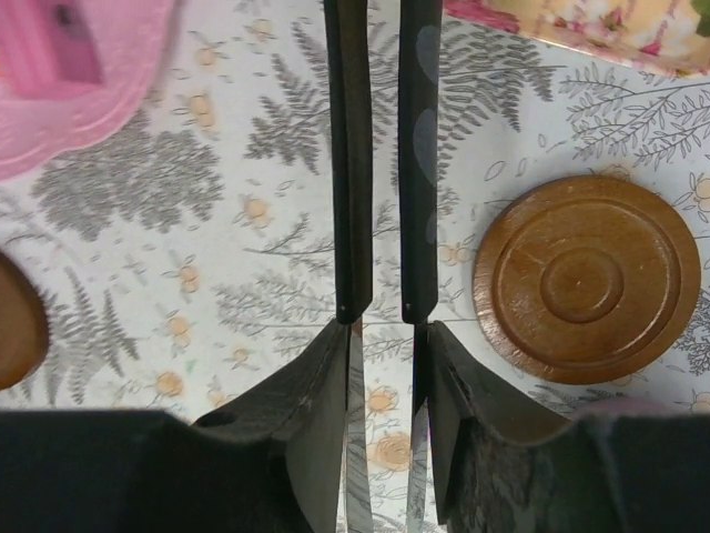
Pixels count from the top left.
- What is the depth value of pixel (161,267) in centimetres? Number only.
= 29.3
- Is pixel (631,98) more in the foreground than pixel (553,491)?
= Nope.
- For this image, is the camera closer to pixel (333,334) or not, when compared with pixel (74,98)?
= Yep.
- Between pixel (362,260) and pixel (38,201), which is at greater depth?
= pixel (38,201)
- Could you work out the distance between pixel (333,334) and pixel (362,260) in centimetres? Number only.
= 2.2
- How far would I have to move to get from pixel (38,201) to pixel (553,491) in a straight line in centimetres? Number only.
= 33.5
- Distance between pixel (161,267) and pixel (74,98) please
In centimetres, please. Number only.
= 9.9
